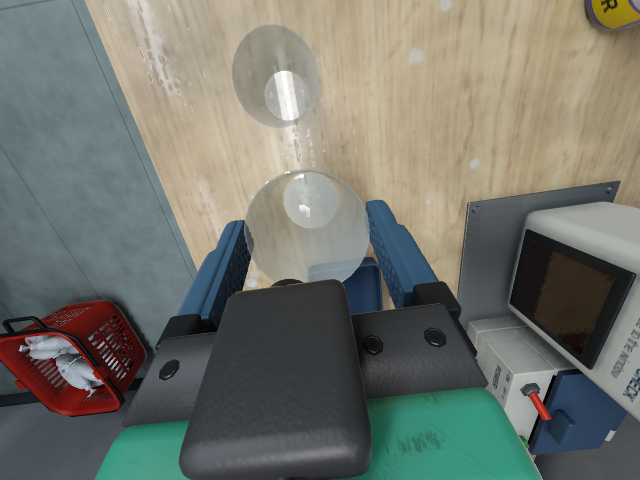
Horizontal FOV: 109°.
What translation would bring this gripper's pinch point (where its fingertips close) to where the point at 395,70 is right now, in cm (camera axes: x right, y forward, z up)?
(8.7, 11.5, 17.0)

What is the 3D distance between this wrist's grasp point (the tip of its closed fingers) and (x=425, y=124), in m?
0.223

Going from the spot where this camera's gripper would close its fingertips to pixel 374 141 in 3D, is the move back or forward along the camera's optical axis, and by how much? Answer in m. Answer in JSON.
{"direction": "forward", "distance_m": 0.142}

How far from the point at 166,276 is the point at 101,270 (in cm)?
36.1

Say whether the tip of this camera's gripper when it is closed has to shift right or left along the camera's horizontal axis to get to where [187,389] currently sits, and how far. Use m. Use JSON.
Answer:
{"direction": "left", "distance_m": 0.023}

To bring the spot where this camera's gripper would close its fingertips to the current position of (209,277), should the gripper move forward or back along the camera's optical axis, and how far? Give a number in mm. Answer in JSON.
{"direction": "back", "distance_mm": 38}

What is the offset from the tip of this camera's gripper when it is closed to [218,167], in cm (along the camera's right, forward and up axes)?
(-11.5, 14.9, 7.8)

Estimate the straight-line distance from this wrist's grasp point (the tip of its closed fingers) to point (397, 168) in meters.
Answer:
0.201

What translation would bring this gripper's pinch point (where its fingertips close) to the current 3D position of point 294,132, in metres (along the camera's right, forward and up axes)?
(-0.022, 0.136, 0.114)

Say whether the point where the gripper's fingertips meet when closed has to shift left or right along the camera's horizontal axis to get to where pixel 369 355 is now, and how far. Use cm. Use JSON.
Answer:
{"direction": "right", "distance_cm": 1.8}

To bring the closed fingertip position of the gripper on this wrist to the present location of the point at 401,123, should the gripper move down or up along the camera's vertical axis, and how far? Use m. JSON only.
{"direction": "up", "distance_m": 0.124}

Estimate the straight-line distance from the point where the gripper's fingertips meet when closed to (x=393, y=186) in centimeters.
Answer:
20.0

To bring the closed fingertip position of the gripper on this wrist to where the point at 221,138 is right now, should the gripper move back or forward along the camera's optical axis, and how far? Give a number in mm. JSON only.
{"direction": "forward", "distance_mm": 137}

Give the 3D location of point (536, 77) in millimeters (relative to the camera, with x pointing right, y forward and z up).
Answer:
(233, 247, 175)

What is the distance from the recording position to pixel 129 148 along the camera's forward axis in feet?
3.514

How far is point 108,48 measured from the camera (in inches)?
9.04

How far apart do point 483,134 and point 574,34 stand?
0.114 meters

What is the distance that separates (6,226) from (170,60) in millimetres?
1787

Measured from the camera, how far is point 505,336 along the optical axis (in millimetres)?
338

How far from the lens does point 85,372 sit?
1.294m
